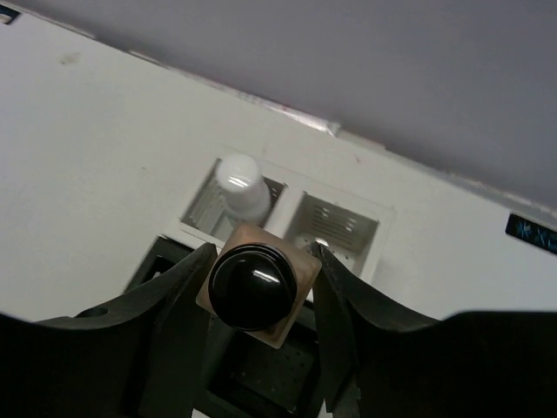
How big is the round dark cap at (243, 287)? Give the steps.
True size ≈ 2.9 cm
Edges: (208, 287), (296, 287)
Size in the image = 296 - 208 = 88 px
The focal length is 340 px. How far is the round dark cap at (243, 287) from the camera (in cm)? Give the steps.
Depth = focal length * true size / size in the image = 340 * 2.9 / 88 = 11.2 cm
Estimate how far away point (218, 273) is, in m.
0.11
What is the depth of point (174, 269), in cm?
11.1
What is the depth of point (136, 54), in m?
0.58
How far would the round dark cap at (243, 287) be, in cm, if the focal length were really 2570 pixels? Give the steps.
Depth = focal length * true size / size in the image = 2570 * 2.9 / 88 = 84.7 cm
